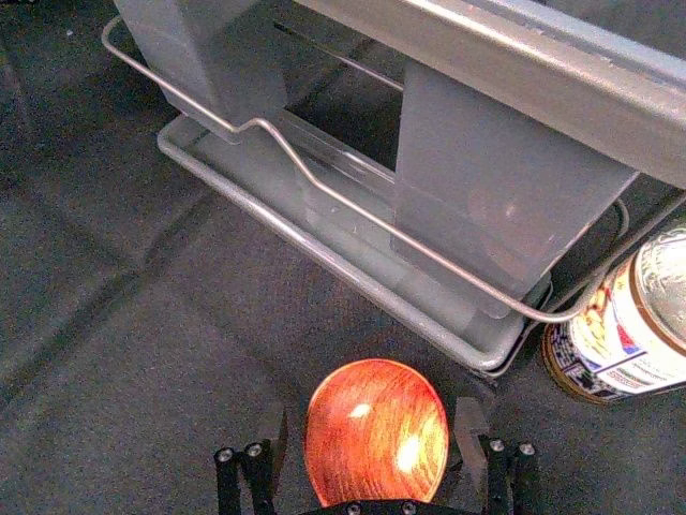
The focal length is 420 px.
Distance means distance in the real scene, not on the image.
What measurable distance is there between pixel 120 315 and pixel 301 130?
149 millimetres

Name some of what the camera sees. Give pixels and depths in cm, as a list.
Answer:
- bowl (375, 412): 18.7 cm

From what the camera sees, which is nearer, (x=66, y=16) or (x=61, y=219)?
(x=61, y=219)

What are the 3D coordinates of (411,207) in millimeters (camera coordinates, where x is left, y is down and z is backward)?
(-25, -18, -154)

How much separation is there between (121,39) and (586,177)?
13.77 inches

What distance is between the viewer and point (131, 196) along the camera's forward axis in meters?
0.261

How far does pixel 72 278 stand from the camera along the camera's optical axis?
24.1cm

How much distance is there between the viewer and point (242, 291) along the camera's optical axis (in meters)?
0.231

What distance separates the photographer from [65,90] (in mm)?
301

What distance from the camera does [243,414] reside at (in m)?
0.207

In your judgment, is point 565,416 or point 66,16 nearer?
point 565,416

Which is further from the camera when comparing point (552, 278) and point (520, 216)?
point (552, 278)

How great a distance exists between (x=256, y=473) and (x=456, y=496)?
106mm

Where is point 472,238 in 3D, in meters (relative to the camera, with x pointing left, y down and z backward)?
(-0.044, -0.007, -0.142)

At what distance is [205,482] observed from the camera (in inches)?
7.70

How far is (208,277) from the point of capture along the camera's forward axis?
0.236m

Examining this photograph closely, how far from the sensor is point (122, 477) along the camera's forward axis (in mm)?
198

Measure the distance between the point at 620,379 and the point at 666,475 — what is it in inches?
2.84
